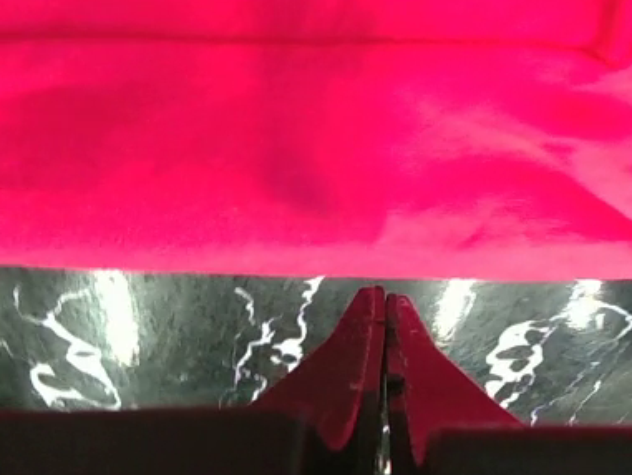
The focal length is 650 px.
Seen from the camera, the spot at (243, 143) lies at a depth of 14 centimeters.
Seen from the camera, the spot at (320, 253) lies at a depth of 16 centimeters.
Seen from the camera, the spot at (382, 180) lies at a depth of 15 centimeters.
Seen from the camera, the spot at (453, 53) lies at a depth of 13 centimeters.
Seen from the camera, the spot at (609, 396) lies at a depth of 30 centimeters.
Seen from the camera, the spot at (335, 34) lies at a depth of 13 centimeters.
